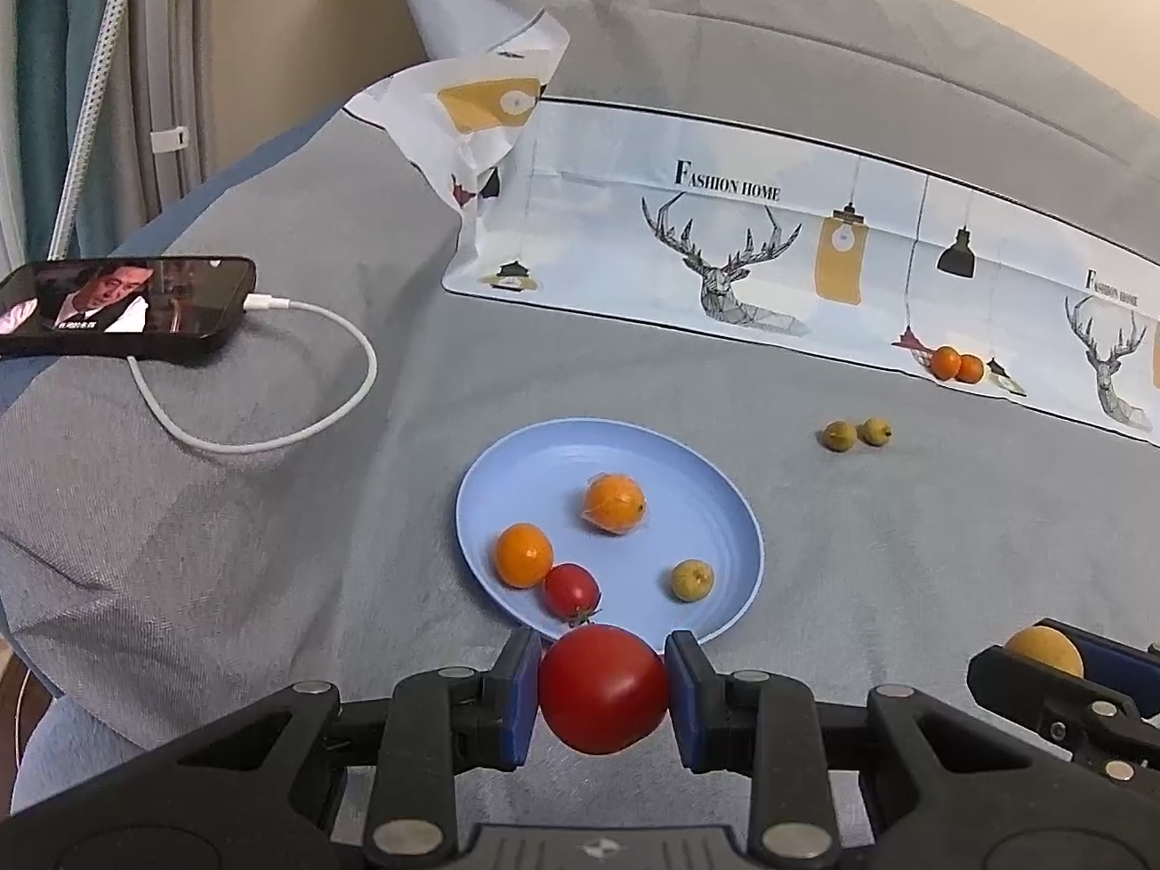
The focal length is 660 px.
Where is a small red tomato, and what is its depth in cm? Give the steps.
Location: (573, 590)
Endpoints: (545, 576), (596, 611)
Apparent span = √((596 − 545)² + (611 − 576)²) = 62 px
Actual span ≈ 3.5 cm
Depth = focal length × actual span / apparent span = 660 × 3.5 / 62 = 37.3 cm
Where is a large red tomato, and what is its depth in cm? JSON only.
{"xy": [604, 698], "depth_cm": 13.1}
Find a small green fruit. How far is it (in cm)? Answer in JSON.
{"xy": [693, 581], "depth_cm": 39.3}
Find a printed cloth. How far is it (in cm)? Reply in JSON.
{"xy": [804, 247], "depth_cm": 73.3}
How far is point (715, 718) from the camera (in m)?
0.10
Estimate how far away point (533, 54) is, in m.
0.57
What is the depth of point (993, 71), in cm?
60.1
